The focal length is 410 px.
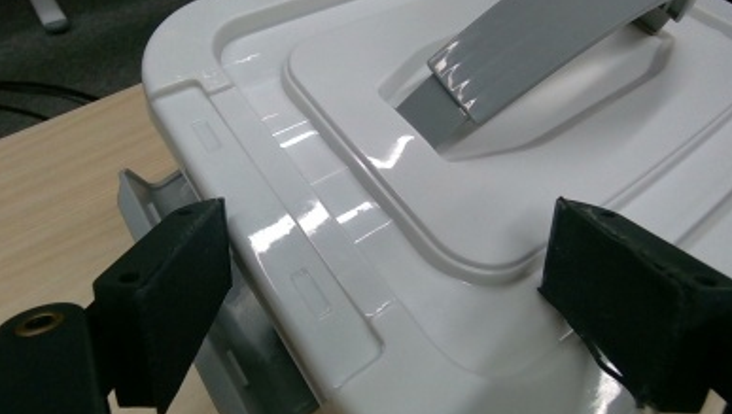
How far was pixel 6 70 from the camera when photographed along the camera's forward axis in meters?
1.150

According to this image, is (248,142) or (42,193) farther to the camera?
(42,193)

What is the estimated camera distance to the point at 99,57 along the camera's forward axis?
4.032ft

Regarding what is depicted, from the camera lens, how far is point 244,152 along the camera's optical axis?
101mm

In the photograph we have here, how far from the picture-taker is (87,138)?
269 mm

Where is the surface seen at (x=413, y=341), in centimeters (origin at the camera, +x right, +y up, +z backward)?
(0.9, -2.6, -7.9)

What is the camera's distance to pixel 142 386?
0.063m

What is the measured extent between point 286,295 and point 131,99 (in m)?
0.281

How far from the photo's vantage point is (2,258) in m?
0.217

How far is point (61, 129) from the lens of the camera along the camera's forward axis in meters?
0.271

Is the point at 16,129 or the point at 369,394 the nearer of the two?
the point at 369,394

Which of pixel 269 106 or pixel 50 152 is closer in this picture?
pixel 269 106

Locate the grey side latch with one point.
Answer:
(154, 197)

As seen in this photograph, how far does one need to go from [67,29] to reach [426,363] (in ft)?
5.475

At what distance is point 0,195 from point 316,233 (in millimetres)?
256

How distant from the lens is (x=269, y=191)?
3.75 inches

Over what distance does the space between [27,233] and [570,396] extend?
276 mm

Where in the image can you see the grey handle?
(547, 33)

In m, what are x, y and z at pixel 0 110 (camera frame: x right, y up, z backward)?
(-0.986, 0.261, -1.065)
